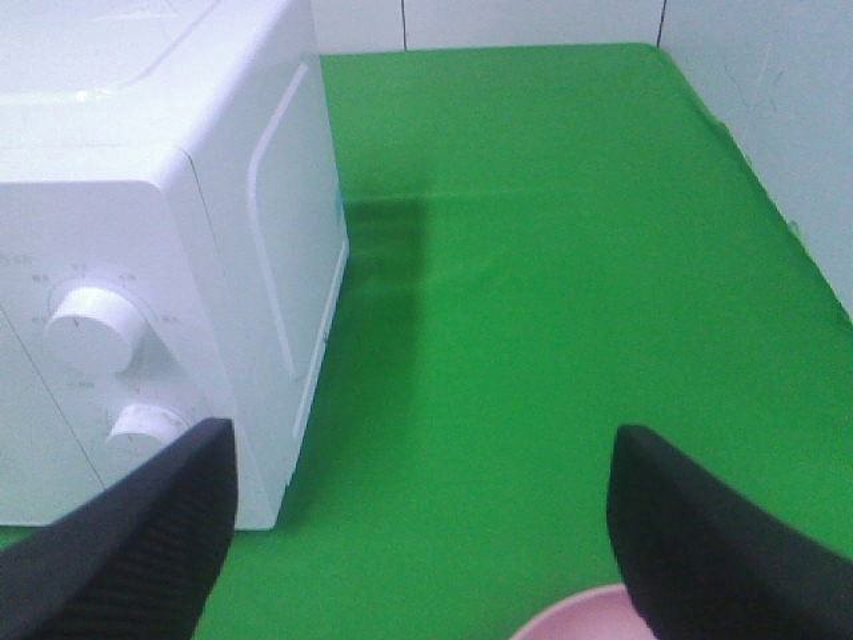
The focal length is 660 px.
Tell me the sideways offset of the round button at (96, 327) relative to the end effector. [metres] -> 0.136m to the left
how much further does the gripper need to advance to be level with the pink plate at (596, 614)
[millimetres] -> 163mm
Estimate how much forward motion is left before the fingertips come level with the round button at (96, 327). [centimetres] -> 16.1cm
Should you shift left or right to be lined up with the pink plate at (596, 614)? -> right
